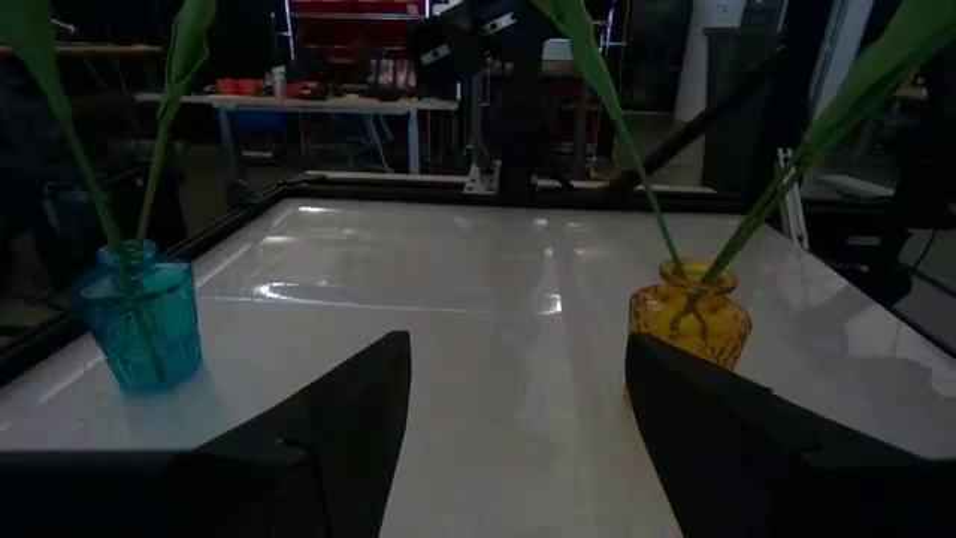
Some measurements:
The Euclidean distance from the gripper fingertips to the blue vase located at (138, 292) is 30.9 cm.
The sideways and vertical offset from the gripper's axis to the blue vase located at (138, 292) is 23.4 cm left and 6.2 cm down.
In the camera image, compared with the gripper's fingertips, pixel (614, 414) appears lower.
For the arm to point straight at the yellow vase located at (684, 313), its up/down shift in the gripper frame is 6.4 cm down.
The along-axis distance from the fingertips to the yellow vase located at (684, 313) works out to 16.6 cm.
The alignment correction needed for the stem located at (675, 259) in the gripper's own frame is 11.4 cm right and 4.1 cm down.
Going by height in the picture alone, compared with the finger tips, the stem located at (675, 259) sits higher.
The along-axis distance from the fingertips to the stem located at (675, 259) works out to 19.9 cm.
